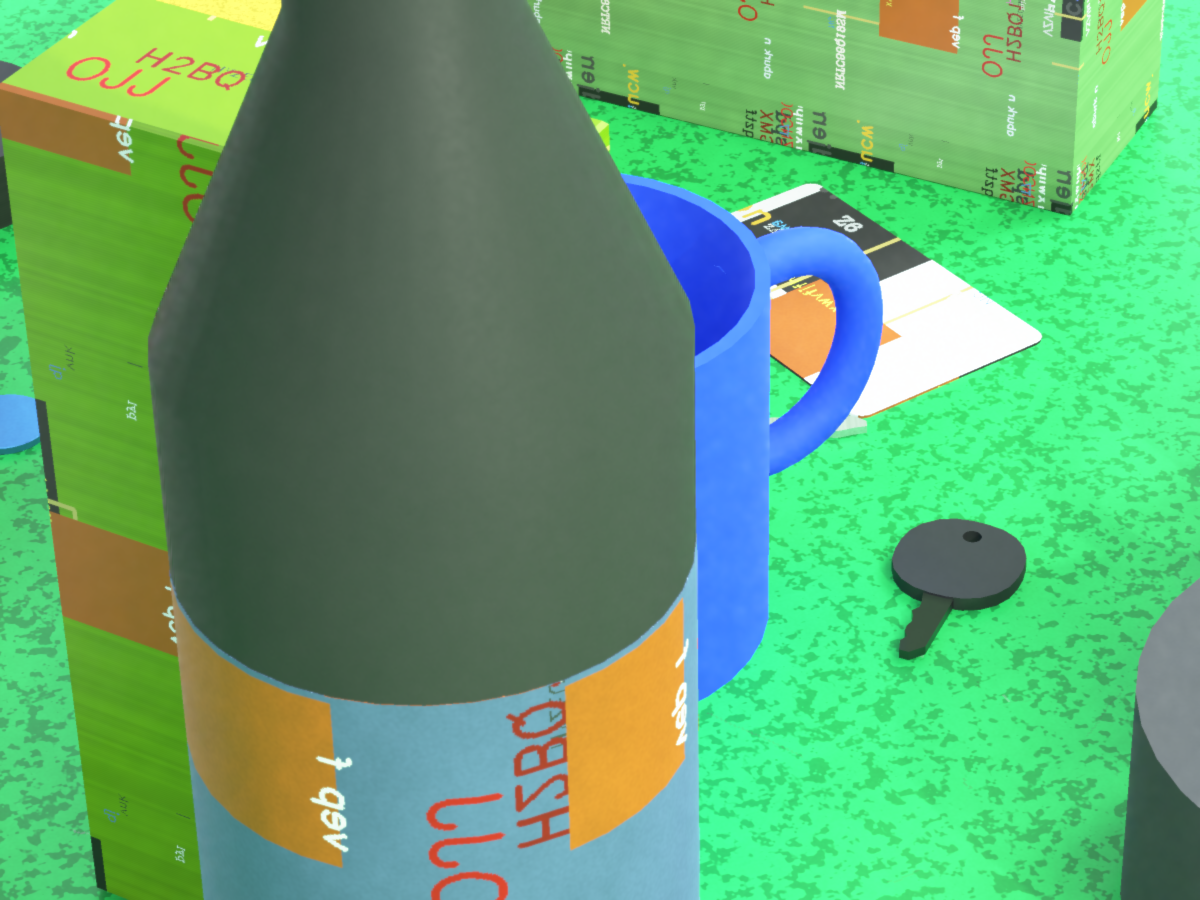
Depth to the key located at [953, 574], please. 0.787 metres
Ranking the surface at [139, 349] and the surface at [423, 142] by distance from the camera, which comes out farther? the surface at [139, 349]
Between the key located at [953, 574] and the surface at [696, 145], what's the distance? 0.188 metres
